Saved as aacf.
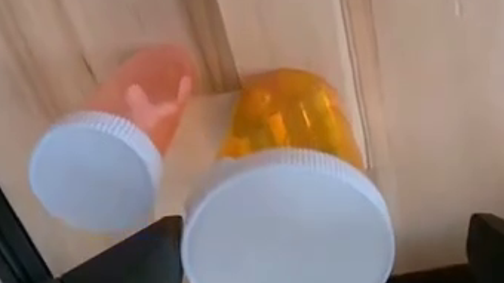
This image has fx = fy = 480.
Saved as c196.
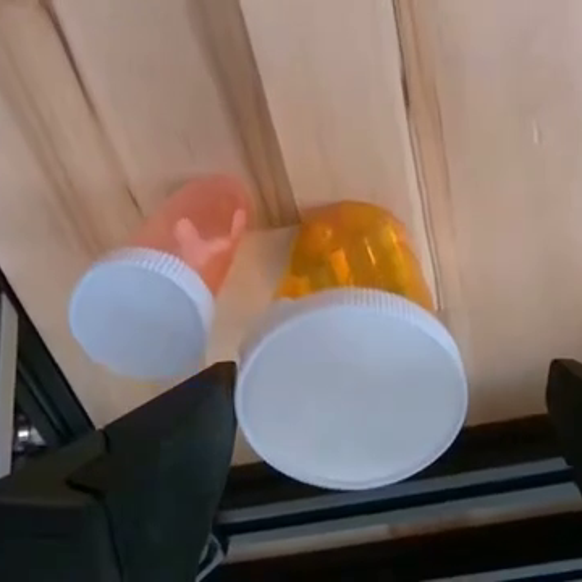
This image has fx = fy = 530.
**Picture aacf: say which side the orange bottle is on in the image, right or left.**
left

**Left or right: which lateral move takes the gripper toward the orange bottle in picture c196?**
left

